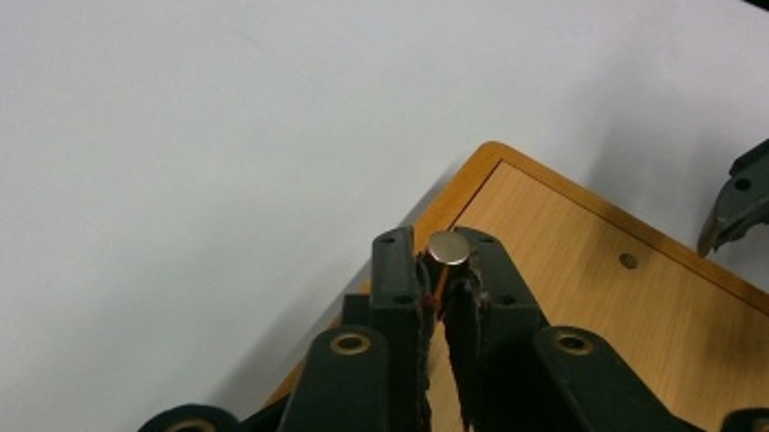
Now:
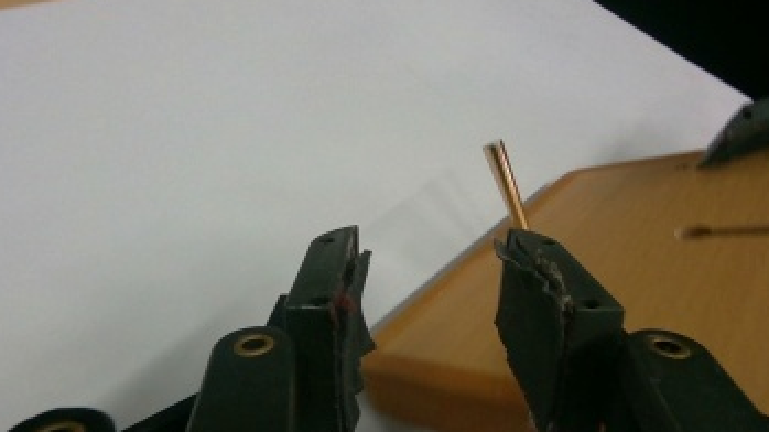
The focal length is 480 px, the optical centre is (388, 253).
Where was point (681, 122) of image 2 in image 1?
[646, 50]
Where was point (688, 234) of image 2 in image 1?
moved
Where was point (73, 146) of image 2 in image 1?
out of view
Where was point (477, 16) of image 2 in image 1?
out of view
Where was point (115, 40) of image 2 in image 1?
out of view
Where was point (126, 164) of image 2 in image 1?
out of view
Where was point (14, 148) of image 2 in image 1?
out of view
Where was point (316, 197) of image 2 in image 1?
[73, 289]
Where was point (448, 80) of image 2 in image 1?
[312, 51]
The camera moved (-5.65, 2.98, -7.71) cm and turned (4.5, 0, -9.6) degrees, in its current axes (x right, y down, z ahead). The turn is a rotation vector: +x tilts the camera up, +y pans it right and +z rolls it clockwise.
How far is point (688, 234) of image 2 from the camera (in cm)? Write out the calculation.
Match in image 1: it moved, so can't triangulate
Depth ≈ 15.9 cm
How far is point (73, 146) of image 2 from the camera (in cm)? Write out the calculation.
Match in image 1: out of view, so can't triangulate
Depth ≈ 18.7 cm
